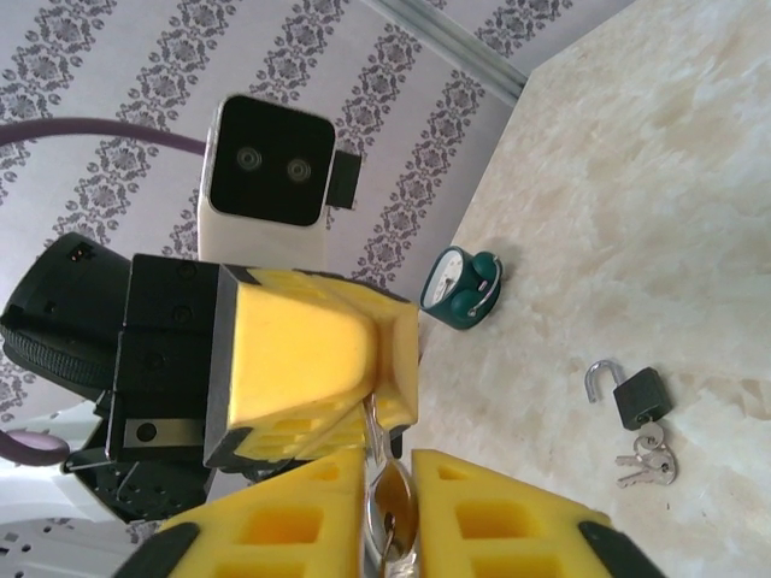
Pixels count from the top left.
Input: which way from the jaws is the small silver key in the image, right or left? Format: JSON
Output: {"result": "right"}
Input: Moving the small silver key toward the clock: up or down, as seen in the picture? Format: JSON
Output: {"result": "up"}
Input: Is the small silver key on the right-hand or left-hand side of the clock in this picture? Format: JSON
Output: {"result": "right"}
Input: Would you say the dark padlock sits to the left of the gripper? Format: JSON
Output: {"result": false}
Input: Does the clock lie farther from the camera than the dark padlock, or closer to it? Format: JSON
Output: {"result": "farther"}
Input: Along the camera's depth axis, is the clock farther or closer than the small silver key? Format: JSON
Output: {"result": "farther"}
